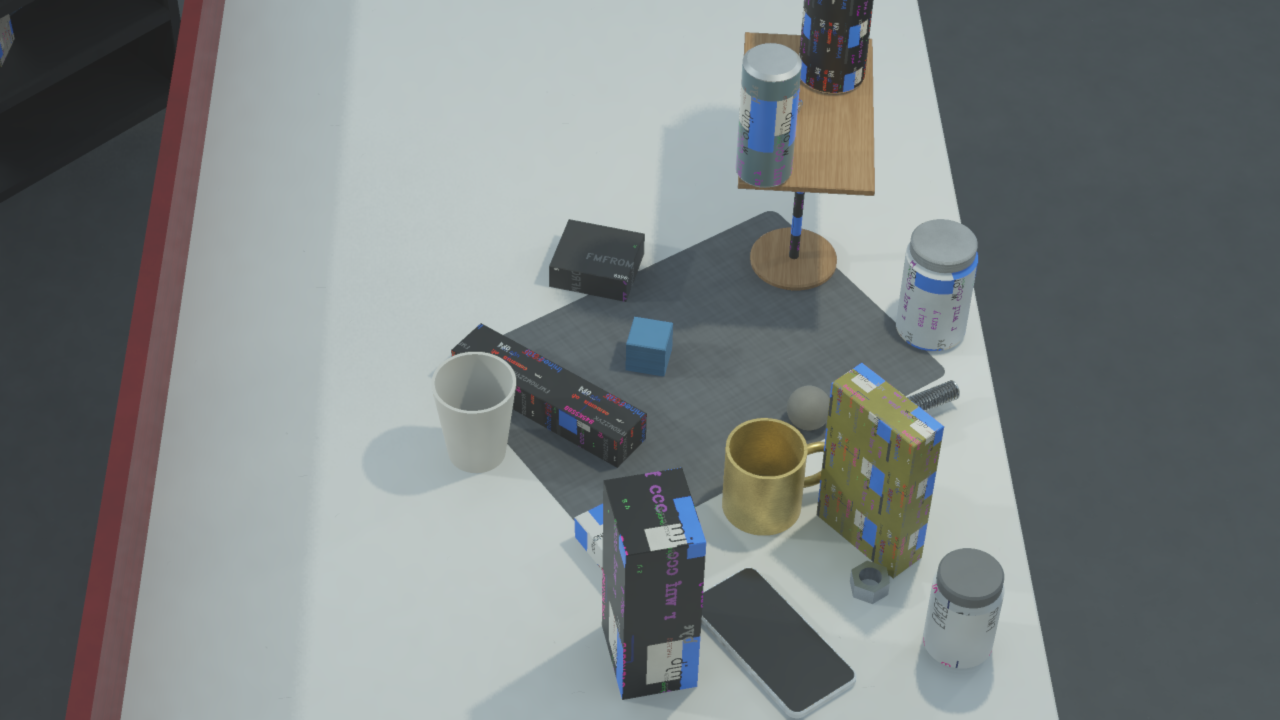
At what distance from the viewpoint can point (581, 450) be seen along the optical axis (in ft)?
7.094

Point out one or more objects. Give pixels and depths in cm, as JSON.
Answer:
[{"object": "cube", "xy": [649, 346], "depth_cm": 220.5}]

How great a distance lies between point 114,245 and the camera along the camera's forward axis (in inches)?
132.49

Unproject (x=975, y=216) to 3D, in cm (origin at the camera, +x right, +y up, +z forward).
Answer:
(50.7, 21.7, 344.5)

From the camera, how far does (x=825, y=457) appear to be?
205.1 cm

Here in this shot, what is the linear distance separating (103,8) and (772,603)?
6.171 feet

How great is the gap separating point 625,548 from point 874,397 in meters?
0.284

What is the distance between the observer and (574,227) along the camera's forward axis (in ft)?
7.652

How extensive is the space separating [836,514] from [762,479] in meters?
0.091

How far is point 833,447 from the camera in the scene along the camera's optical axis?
2032 millimetres

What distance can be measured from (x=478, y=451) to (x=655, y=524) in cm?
31.6

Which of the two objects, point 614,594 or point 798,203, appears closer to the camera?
point 614,594

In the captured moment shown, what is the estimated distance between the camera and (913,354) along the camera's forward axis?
7.409 feet

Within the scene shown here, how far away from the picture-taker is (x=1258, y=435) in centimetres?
314.6

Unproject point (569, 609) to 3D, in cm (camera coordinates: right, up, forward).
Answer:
(-6.3, -22.2, 203.2)

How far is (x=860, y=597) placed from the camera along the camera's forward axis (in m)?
2.042

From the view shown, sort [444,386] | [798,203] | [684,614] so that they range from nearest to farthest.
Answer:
1. [684,614]
2. [444,386]
3. [798,203]
